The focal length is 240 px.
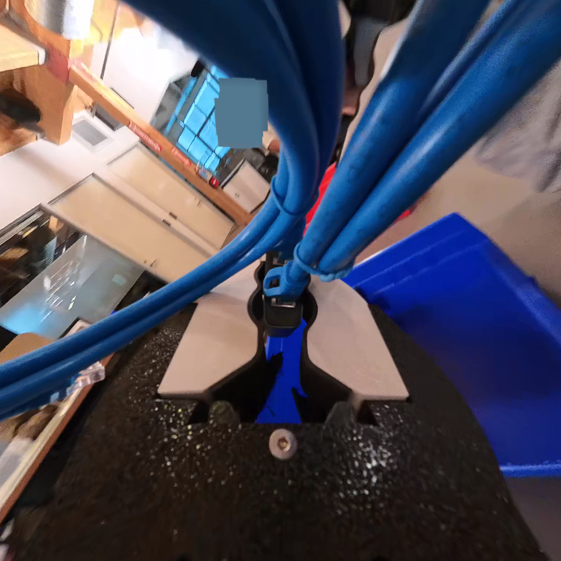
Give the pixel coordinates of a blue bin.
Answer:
(455,303)

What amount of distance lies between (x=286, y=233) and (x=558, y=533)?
27.5 cm

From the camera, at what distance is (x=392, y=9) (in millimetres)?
150

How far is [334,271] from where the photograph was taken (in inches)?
2.96

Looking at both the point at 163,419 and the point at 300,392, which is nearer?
the point at 163,419

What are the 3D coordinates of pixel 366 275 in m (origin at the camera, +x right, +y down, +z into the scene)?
(0.114, -0.006, 0.312)

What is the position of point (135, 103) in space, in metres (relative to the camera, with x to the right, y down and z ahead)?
(-2.601, -3.160, 4.211)

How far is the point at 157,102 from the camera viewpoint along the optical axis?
4146 mm

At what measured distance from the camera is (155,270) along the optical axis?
4019 mm

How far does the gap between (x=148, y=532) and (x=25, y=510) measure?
1873mm

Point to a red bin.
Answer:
(321, 194)

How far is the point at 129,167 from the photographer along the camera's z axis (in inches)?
169.58

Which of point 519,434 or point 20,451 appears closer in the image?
point 519,434

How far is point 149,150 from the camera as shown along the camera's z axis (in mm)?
4762

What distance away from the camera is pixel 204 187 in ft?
11.806

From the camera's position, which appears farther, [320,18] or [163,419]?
[163,419]

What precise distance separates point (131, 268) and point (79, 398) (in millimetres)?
3025

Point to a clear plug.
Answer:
[88,376]

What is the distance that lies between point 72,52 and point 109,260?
8.068ft

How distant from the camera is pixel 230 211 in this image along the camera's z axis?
3875mm
